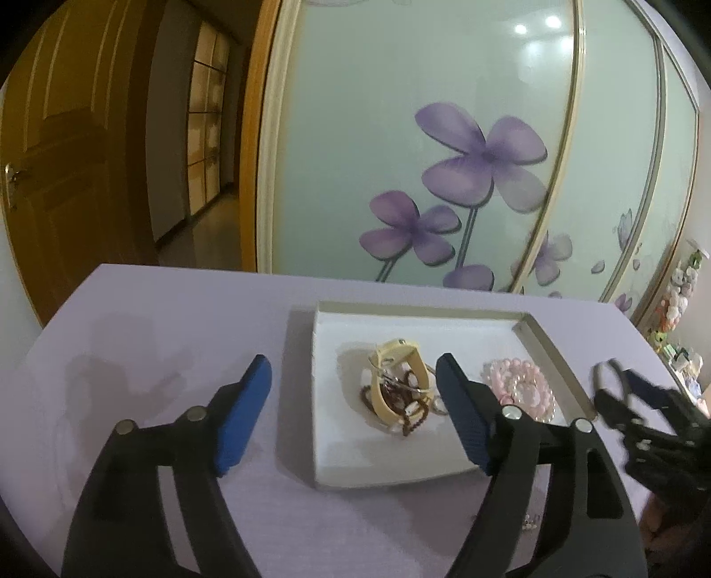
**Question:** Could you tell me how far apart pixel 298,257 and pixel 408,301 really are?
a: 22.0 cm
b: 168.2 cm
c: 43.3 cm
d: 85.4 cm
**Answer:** c

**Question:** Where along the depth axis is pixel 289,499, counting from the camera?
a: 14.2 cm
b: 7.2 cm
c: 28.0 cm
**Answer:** a

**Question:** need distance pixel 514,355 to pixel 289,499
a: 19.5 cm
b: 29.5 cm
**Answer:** b

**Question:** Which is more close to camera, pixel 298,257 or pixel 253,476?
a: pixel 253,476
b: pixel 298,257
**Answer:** a

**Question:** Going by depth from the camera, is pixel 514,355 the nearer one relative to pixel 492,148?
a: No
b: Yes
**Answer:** b

